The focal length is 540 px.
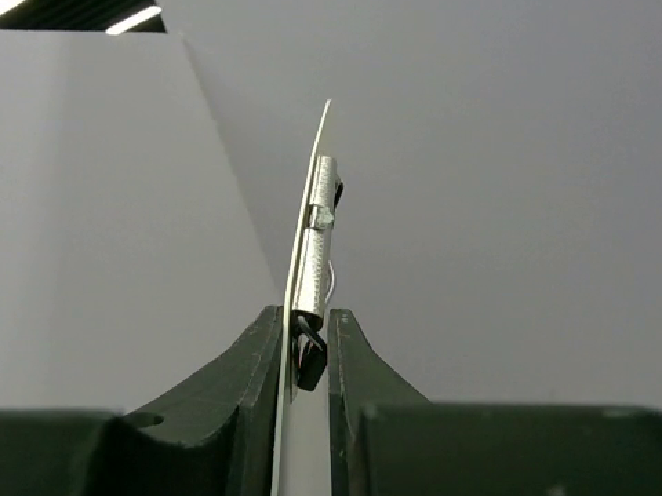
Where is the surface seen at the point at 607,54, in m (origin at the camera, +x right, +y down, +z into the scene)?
(0.277, -0.194, 0.541)

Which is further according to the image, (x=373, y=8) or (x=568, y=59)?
(x=373, y=8)

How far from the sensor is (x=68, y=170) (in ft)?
1.712

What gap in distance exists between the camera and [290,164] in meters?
0.695

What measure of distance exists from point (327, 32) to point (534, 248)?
1.138 feet

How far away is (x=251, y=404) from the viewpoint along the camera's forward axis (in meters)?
0.083

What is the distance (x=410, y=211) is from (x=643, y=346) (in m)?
0.306

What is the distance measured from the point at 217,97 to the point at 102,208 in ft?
0.796

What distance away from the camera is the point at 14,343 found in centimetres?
42.1

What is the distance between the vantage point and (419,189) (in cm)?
64.0

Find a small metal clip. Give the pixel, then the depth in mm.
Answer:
[320, 233], 154 mm

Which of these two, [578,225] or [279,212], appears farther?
[279,212]

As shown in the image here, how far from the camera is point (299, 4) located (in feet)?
2.085

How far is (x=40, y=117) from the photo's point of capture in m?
0.519

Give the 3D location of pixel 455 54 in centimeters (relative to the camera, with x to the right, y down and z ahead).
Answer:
(13.5, -21.0, 58.7)

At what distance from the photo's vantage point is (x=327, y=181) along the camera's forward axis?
0.573ft

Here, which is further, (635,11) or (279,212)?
(279,212)

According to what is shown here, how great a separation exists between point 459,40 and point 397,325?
34.9 cm
